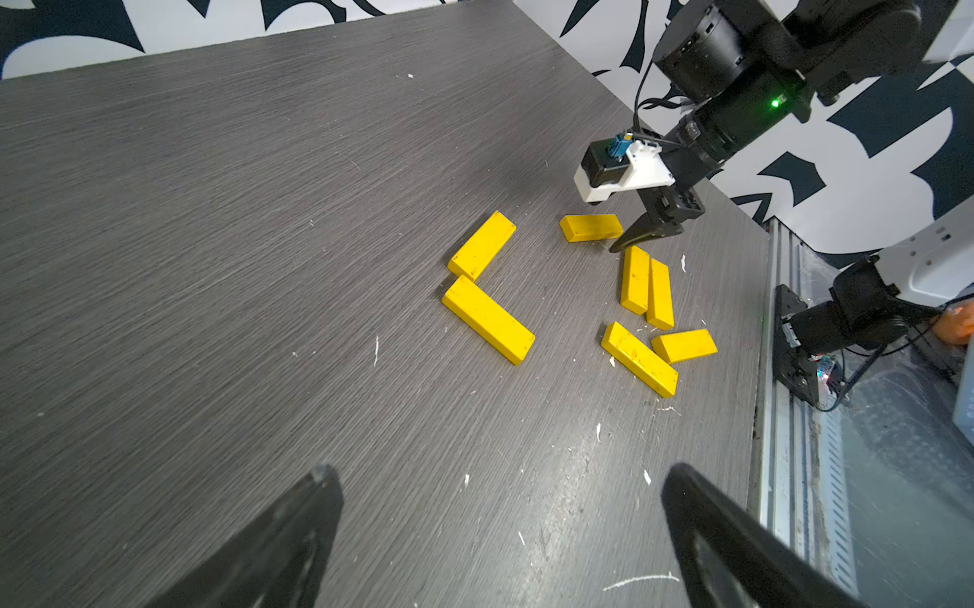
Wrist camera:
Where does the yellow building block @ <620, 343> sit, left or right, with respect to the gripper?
Hmm, right.
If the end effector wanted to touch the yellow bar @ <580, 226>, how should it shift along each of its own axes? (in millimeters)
Measured from the fingertips in the gripper frame, the yellow bar @ <580, 226> lies 106mm to the right, 33mm down and 348mm forward.
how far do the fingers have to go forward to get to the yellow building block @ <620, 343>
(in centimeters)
Around 23.5cm forward.
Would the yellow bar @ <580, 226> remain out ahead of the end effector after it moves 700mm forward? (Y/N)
N
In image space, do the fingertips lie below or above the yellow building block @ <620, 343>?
The fingertips appear below the yellow building block @ <620, 343> in the camera image.
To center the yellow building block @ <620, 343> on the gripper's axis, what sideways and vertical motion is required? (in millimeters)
Move the gripper 133mm to the right and 117mm down.
